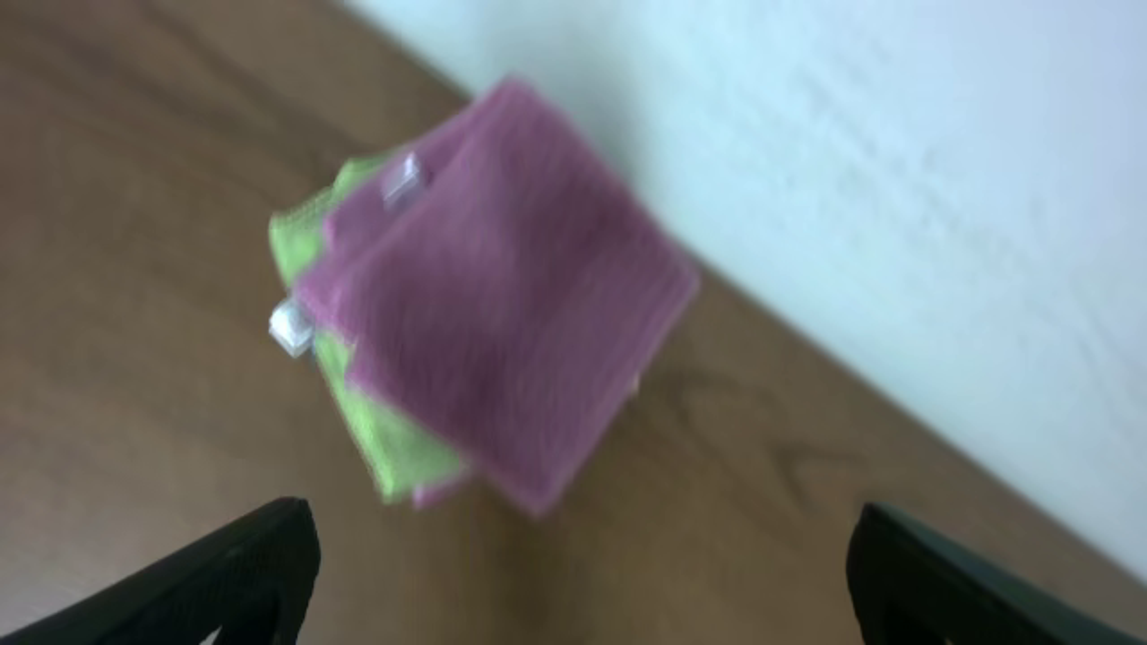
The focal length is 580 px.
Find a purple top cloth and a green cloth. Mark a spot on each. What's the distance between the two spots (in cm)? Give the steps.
Purple top cloth: at (493, 298), depth ≈ 25.2 cm
Green cloth: at (389, 441), depth ≈ 26.9 cm
Difference across the image ≈ 8.3 cm
Depth difference = 26.9 − 25.2 = 1.7 cm
Total distance = √(difference across the image² + depth difference²) = √(8.3² + 1.7²) = 8.5 cm
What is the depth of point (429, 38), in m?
0.391
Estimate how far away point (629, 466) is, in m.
0.393
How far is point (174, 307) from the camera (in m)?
0.296
